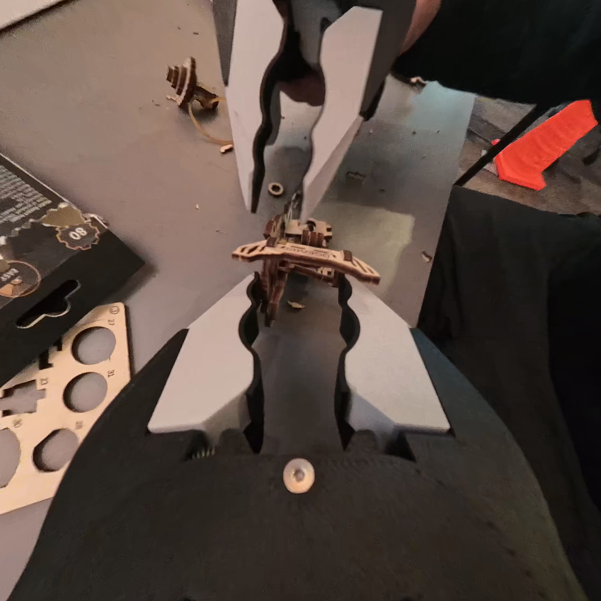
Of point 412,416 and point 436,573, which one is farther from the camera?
point 412,416

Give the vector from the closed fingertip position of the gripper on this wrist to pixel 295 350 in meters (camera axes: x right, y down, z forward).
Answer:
(-0.004, 0.049, 0.016)

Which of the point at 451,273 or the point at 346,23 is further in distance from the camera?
the point at 451,273

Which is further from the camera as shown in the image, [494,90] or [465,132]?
[465,132]

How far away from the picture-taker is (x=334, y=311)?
184 mm

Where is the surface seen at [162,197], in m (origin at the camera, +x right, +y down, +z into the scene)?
(-0.100, -0.074, 0.182)

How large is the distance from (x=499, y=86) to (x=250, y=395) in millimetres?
308

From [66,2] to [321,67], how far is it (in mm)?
275

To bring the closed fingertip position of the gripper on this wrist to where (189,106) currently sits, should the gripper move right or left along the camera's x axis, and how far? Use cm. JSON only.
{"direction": "left", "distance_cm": 8.8}

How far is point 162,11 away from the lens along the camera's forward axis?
0.803 feet

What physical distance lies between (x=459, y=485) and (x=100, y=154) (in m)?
0.26

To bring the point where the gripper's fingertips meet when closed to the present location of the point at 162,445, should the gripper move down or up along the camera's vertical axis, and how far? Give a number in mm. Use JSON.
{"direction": "down", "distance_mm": 49}

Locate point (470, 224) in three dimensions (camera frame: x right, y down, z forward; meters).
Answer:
(0.169, -0.076, 0.251)

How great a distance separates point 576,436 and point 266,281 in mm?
247

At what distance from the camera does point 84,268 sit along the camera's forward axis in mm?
135

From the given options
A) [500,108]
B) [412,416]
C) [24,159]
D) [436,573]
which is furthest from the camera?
[500,108]

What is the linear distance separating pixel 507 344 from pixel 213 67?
1.174ft

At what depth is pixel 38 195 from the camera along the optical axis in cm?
13.6

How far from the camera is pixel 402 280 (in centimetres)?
20.6

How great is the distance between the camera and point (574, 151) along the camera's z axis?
1743 mm

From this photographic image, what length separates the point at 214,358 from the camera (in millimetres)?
80

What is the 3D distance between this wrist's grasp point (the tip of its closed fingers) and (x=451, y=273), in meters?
0.15

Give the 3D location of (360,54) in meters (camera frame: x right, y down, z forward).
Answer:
(0.029, -0.117, 0.120)

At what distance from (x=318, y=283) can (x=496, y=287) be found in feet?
0.54

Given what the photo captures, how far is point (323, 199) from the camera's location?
21.6 cm

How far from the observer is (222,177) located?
0.20m

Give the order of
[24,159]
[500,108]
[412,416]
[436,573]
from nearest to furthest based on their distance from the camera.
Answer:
1. [436,573]
2. [412,416]
3. [24,159]
4. [500,108]
